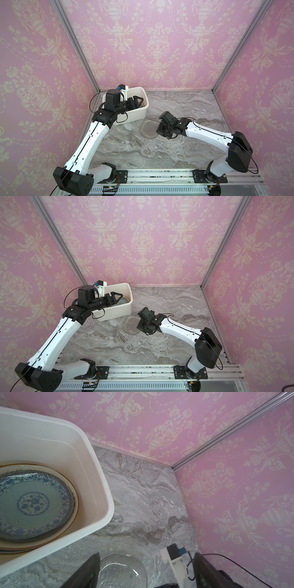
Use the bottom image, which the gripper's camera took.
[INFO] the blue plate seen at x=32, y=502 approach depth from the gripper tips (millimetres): 173
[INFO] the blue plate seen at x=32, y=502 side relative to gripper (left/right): left
